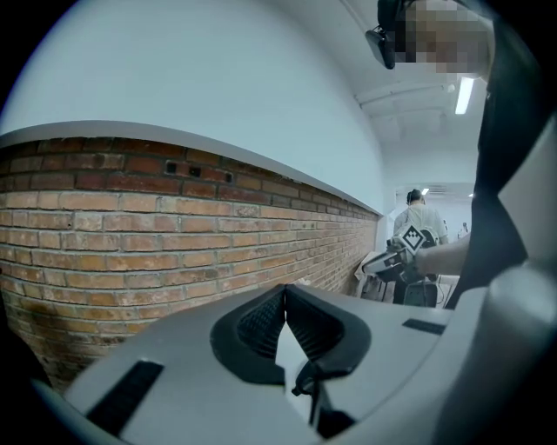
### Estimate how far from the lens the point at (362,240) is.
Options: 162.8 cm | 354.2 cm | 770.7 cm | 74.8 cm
162.8 cm

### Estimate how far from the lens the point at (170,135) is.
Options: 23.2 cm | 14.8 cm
23.2 cm

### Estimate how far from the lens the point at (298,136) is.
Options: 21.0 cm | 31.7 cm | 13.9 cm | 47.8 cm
47.8 cm

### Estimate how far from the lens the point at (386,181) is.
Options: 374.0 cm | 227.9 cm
227.9 cm

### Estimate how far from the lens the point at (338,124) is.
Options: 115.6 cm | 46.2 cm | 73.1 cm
73.1 cm

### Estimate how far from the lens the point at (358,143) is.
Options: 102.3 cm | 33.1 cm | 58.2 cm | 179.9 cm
102.3 cm

